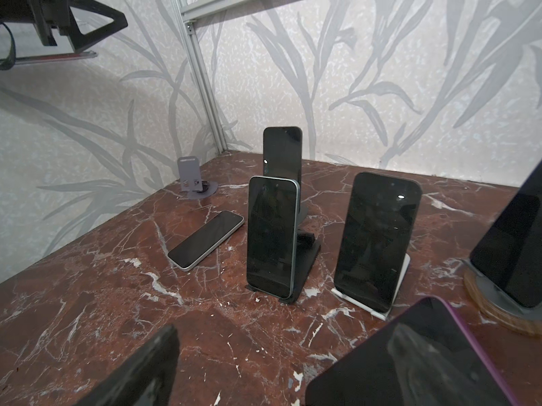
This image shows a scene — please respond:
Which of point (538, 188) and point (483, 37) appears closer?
point (538, 188)

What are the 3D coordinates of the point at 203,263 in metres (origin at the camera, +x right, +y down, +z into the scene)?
(-0.117, 0.100, 0.409)

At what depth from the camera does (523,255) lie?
0.213 metres

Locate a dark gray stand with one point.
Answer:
(304, 214)

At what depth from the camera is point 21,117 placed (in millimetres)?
513

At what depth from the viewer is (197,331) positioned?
0.308 metres

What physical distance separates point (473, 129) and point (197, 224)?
1.962ft

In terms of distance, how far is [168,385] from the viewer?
0.286 feet

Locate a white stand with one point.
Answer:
[400, 279]

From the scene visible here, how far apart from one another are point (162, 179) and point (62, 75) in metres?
0.324

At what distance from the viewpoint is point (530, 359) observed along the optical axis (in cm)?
21.2

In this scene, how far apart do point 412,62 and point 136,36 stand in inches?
27.47

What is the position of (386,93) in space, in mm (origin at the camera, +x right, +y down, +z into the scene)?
(260, -230, 503)

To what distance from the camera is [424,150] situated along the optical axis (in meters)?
0.508

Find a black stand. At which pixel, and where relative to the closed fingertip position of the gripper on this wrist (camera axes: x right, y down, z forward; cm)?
(305,271), offset (4.8, 4.6, 24.9)

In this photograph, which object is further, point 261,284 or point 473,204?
point 473,204

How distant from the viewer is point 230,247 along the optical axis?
42.8 centimetres

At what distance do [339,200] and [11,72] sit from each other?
2.348 feet

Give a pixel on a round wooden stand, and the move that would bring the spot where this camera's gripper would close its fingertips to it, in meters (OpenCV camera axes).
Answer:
(514, 320), offset (0.261, 0.068, 0.140)

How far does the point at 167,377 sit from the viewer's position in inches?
3.41

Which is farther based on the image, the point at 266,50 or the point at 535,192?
the point at 266,50

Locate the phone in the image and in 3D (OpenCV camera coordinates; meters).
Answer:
(404, 362), at (0.050, 0.055, 0.081)
